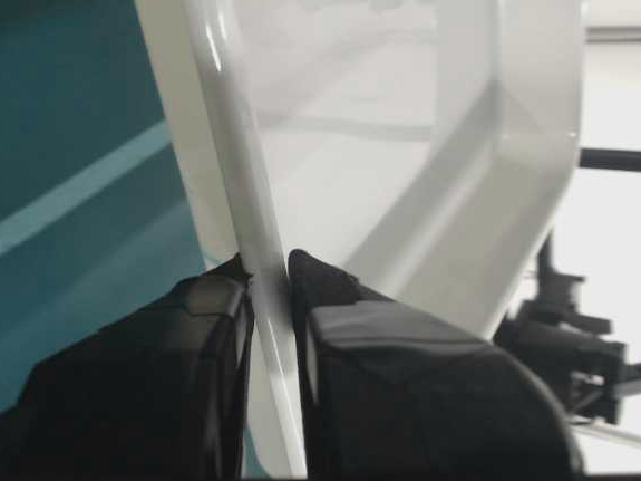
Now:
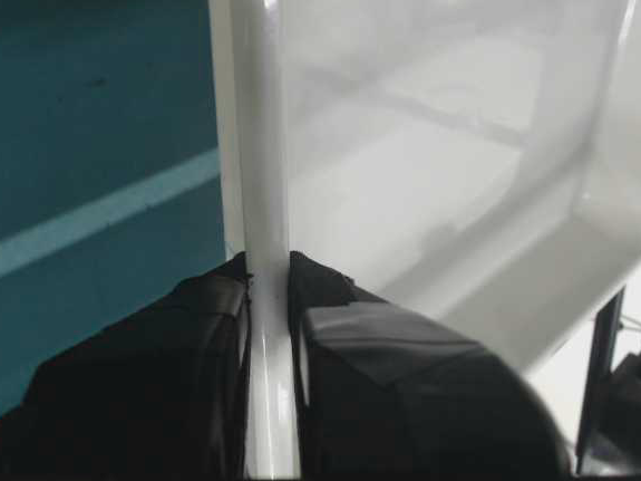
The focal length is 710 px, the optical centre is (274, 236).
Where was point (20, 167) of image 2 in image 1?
out of view
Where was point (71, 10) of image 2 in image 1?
out of view
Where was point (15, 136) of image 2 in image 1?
out of view
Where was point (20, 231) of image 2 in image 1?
out of view
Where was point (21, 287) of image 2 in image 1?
out of view
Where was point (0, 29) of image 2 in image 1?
out of view
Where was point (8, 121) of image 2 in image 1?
out of view
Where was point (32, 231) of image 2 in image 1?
out of view
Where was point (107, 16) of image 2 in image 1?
out of view
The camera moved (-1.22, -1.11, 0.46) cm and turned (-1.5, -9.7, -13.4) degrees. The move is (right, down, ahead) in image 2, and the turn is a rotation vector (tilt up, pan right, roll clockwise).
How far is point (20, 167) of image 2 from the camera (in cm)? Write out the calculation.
Same point in image 1: out of view, so can't triangulate
Depth ≈ 23.5 cm
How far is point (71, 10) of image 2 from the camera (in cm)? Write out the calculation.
Same point in image 1: out of view, so can't triangulate
Depth ≈ 22.7 cm
